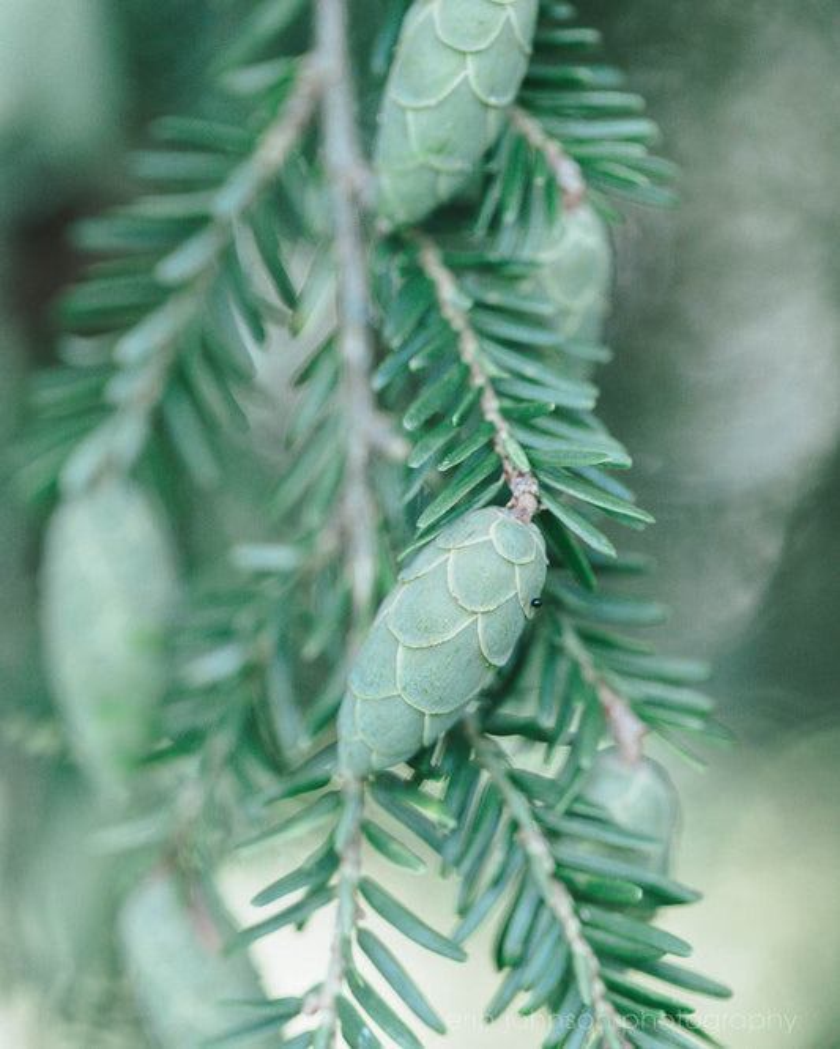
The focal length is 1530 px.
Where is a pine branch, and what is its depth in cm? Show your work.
Position in the image: (185, 295)
Opposite edges: (78, 490), (314, 62)
Size in the image = √((314 − 78)² + (490 − 62)²) = 489 px
True size ≈ 3.4 cm
Distance = focal length × true size ÷ size in the image = 1530 × 3.4 ÷ 489 = 10.6 cm
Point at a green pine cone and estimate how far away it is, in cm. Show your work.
Position in the image: (107, 622)
Opposite edges: (107, 481), (107, 786)
Size in the image = 786 − 481 = 305 px
True size ≈ 2.1 cm
Distance = focal length × true size ÷ size in the image = 1530 × 2.1 ÷ 305 = 10.5 cm
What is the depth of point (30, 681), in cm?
12.3
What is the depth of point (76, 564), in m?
0.11
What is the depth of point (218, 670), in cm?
10.0
